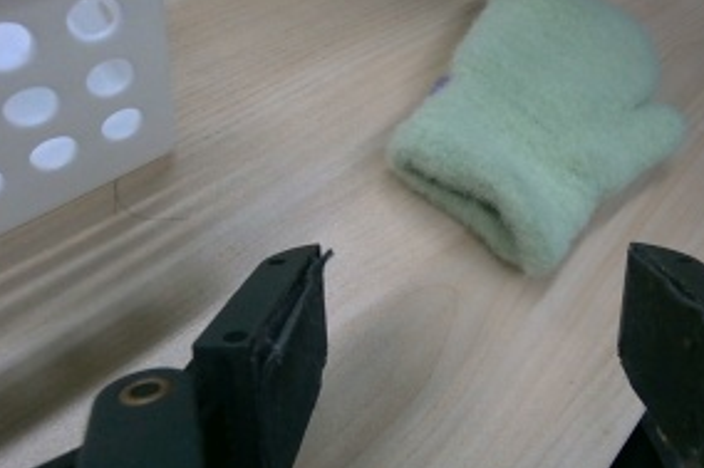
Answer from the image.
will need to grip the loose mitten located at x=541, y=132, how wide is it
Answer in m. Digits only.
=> 0.074
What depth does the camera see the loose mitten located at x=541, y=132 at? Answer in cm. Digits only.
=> 17.2
